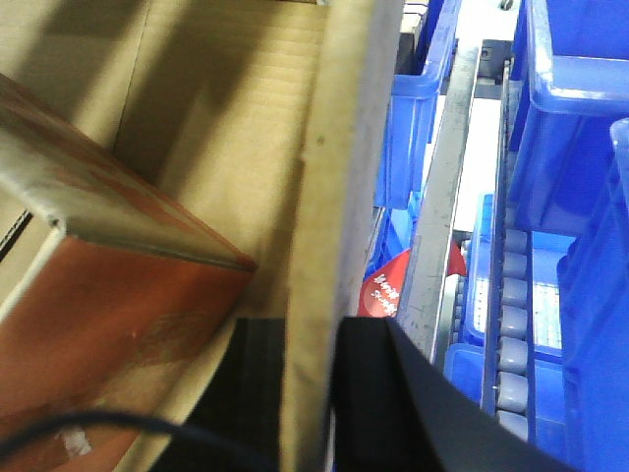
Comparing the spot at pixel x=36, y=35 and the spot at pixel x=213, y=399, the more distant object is the spot at pixel x=36, y=35.
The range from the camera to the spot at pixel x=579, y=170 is 45.9 centimetres.
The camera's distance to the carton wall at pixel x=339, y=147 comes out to 6.8 centimetres.
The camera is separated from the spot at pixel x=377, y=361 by 9.3 centimetres.
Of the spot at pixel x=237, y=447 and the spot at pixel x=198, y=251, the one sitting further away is the spot at pixel x=198, y=251.
